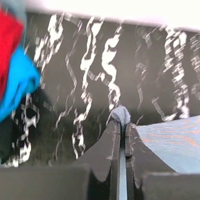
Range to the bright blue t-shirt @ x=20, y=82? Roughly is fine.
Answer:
Approximately 12 in.
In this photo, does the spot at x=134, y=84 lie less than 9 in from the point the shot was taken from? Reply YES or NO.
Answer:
NO.
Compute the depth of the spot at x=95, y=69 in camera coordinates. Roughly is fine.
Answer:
Approximately 18 in.
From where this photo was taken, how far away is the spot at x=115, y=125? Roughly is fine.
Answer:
Approximately 5 in.
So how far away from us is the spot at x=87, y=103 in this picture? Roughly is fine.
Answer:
Approximately 17 in.
